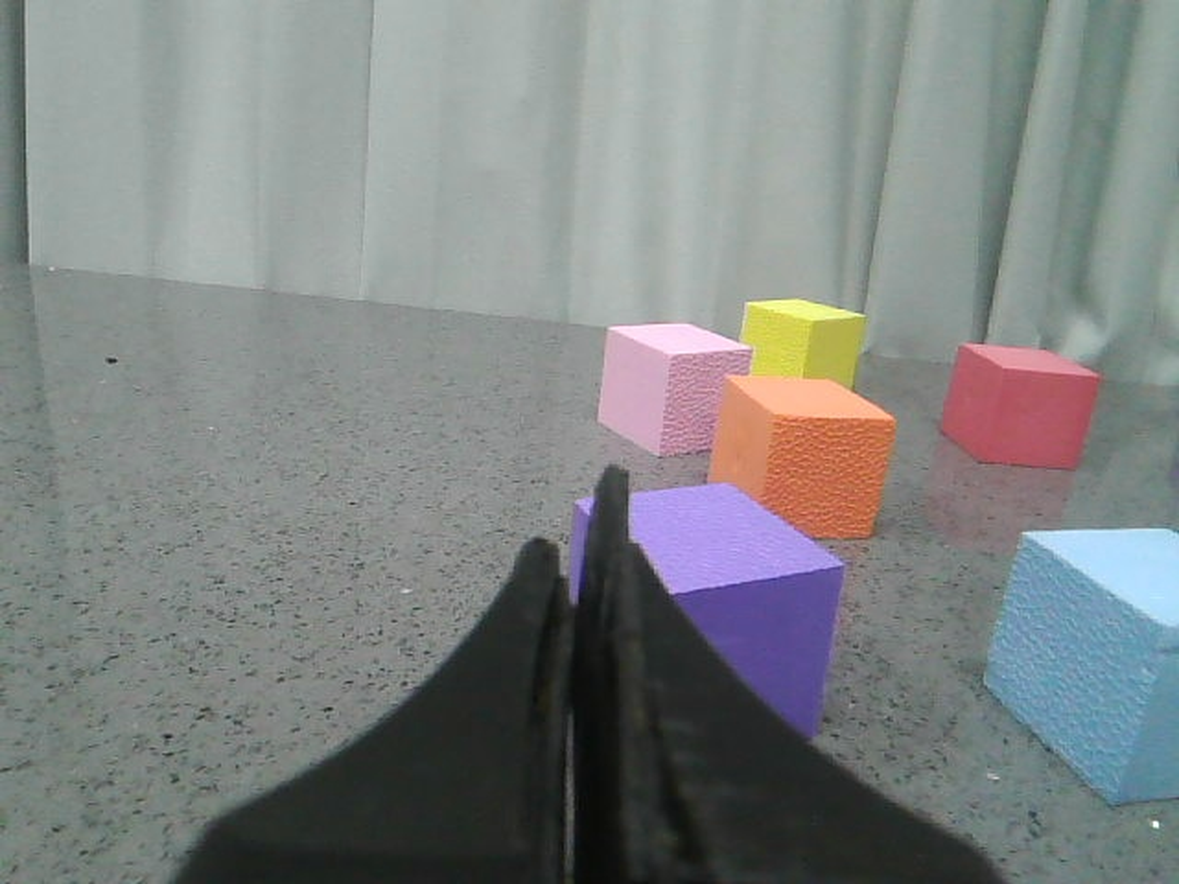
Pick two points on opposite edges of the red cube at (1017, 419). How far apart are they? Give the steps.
Actual size ≈ 7.6 cm
Opposite edges: (1011, 463), (1028, 348)
Apparent size = sqrt((1028 - 1011)^2 + (463 - 348)^2) = 116 px
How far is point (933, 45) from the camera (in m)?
0.708
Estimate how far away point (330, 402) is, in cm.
52.8
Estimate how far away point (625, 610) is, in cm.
9.6
